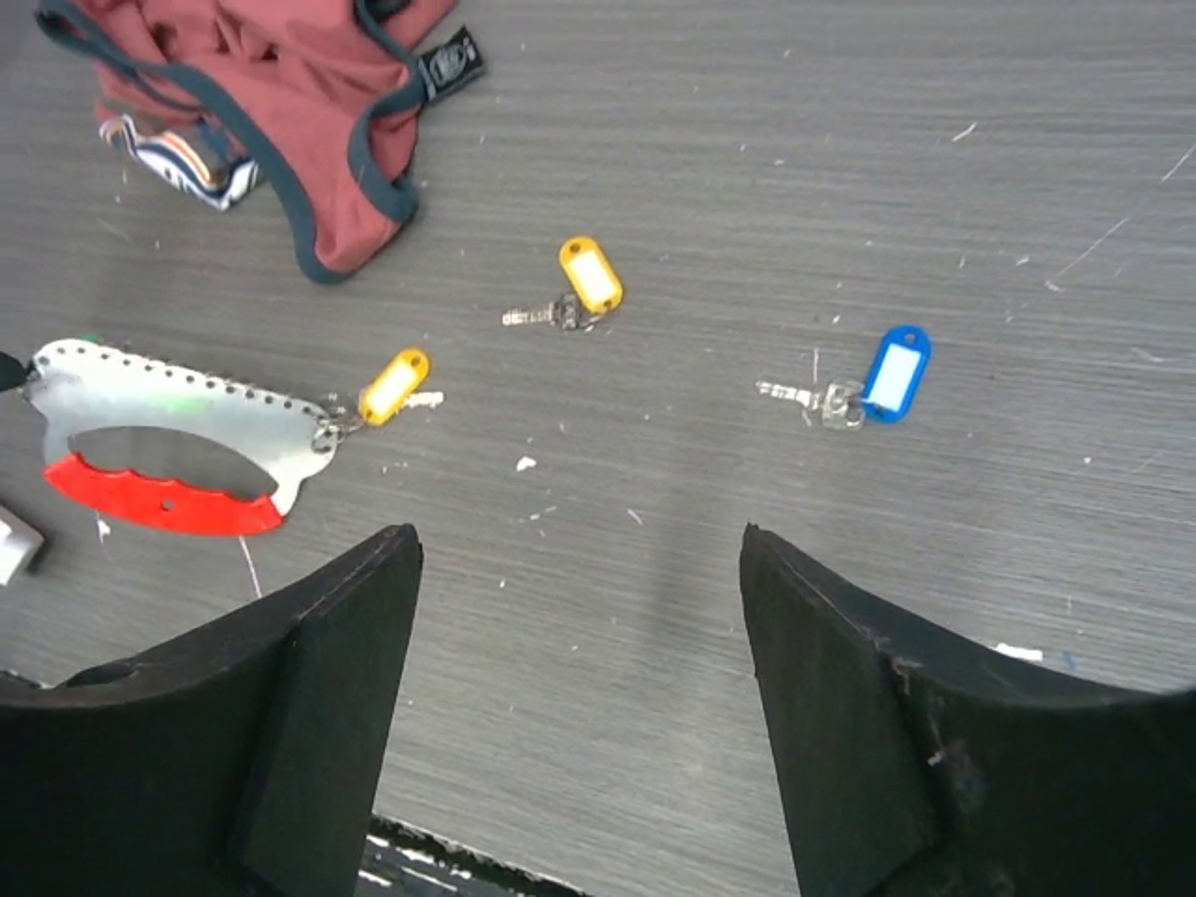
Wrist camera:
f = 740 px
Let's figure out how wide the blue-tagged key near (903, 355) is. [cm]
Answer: 2cm
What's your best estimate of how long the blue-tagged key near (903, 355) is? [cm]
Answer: 5cm
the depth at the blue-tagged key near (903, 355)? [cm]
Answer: 34cm
